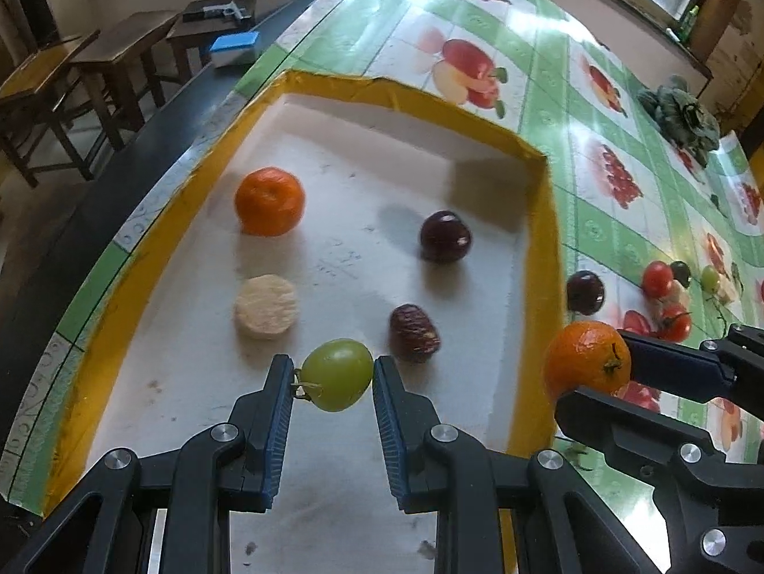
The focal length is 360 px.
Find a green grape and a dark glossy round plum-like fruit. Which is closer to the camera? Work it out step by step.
Green grape: pixel (337, 370), depth: about 11.5 cm
Dark glossy round plum-like fruit: pixel (446, 237), depth: about 18.3 cm
Compare the depths: 11.5 < 18.3
Answer: green grape
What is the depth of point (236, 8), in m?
0.85
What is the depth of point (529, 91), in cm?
28.2
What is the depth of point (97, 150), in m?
1.16
